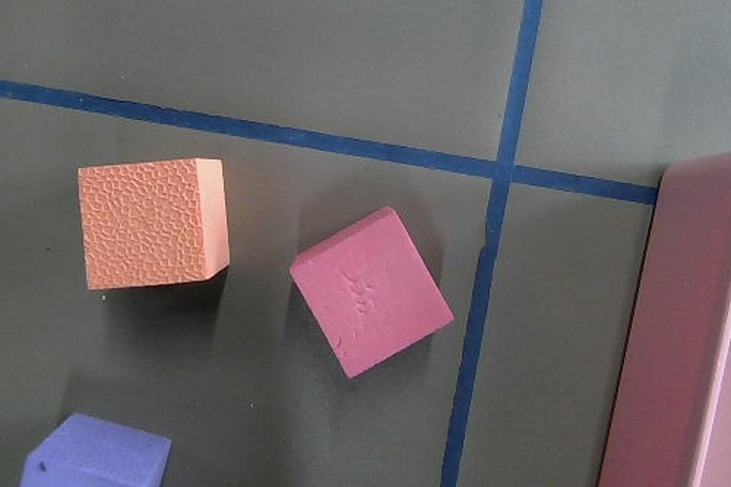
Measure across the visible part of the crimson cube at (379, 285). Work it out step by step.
Real size ≈ 5.9 cm
Edge pixels: (318, 321), (423, 261)
Apparent size = sqrt((423 - 318)^2 + (321 - 261)^2) = 121 px
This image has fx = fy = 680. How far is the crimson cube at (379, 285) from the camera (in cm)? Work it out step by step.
Distance = focal length * real size / apparent size = 680 * 5.9 / 121 = 33.2 cm
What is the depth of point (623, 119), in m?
0.383
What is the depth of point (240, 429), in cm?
39.3
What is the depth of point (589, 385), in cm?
38.7
